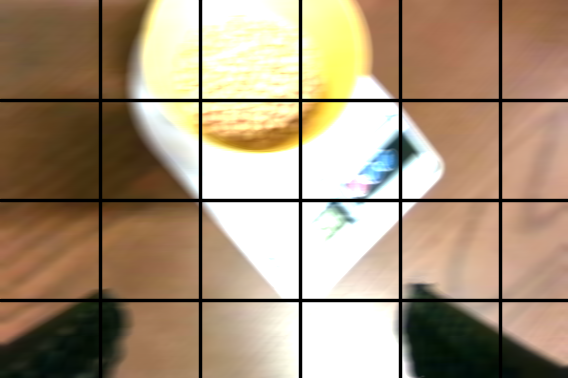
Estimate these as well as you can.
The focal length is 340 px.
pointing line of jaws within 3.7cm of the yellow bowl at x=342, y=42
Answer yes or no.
No
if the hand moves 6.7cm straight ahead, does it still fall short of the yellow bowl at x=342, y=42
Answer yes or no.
Yes
